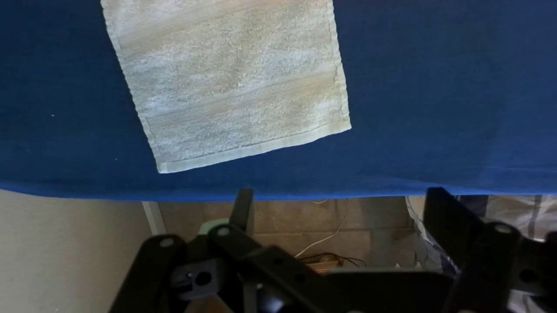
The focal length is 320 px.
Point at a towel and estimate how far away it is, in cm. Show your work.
Position in the image: (231, 64)
Endpoints: (129, 87), (339, 52)
Size in pixels = √((339 - 129)² + (87 - 52)²) = 213 px
Actual size ≈ 23.6 cm
Depth = focal length · actual size / size in pixels = 320 · 23.6 / 213 = 35.5 cm
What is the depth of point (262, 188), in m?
0.397
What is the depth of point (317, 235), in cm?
149.8
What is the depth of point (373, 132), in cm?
36.0
